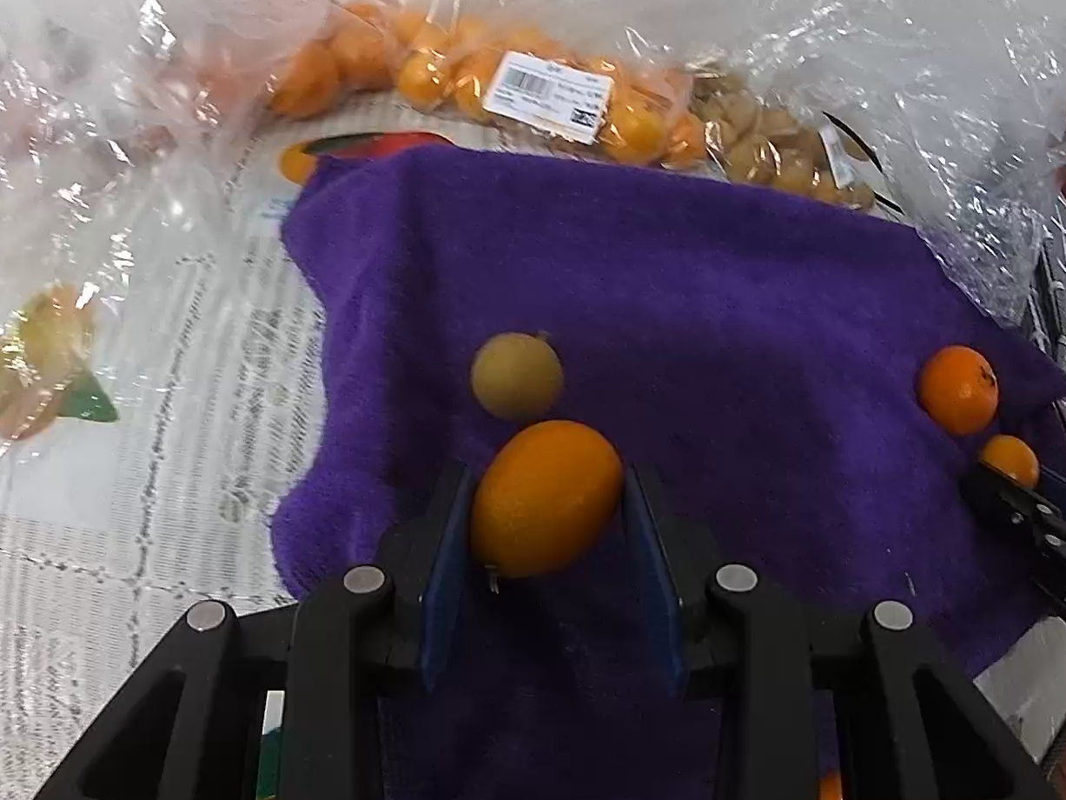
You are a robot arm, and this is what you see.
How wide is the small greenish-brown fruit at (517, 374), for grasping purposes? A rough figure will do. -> Something like 3 cm.
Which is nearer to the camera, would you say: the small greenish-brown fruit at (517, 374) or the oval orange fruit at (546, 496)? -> Looks like the oval orange fruit.
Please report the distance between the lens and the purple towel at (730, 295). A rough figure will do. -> Roughly 22 cm from the viewpoint.
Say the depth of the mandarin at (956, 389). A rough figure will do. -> Its depth is about 19 cm.
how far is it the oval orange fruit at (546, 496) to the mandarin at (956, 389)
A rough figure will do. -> Estimated: 20 cm.
